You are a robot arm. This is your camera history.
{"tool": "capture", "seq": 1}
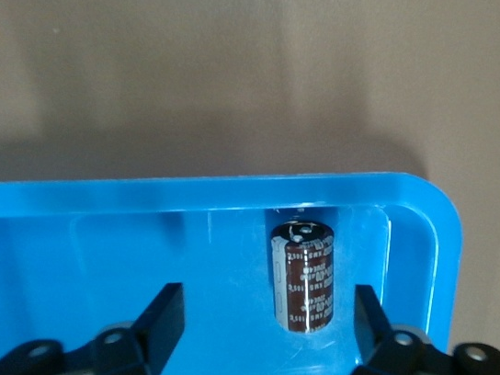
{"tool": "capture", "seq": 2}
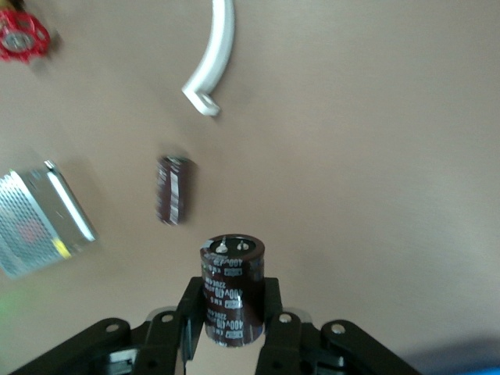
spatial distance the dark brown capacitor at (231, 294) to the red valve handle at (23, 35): 29.9 cm
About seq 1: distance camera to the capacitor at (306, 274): 16.0 cm
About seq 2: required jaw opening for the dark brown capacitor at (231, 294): 2.8 cm
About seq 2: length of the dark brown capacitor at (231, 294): 5.1 cm
